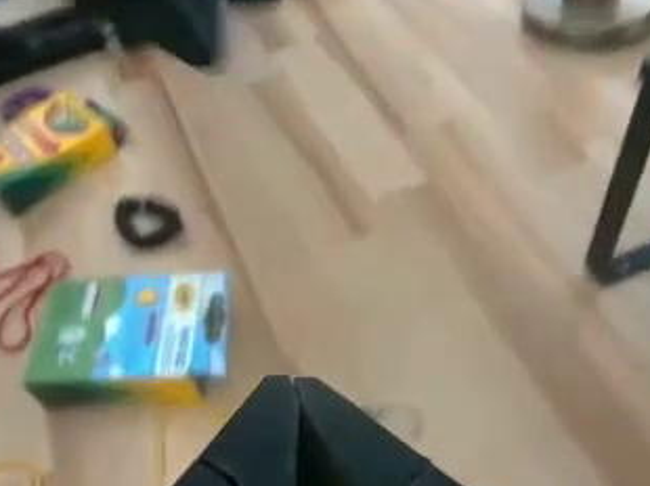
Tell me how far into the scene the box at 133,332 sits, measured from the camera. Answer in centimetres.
38.1 cm

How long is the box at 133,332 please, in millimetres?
113 mm

